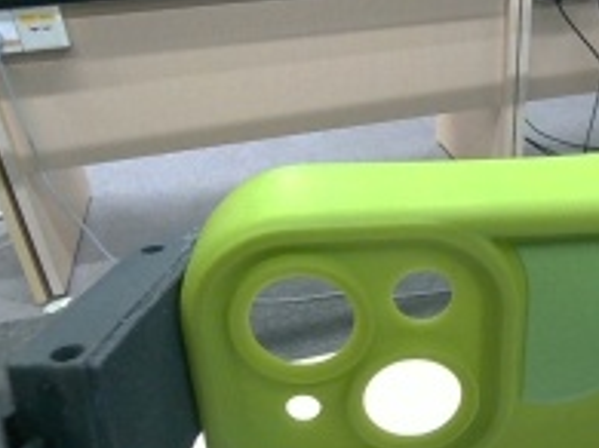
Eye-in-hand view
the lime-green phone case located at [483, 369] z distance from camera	3.1in
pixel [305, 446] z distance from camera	3.3in
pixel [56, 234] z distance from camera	71.0in
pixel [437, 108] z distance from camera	66.8in
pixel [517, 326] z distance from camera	3.0in
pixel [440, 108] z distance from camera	66.8in
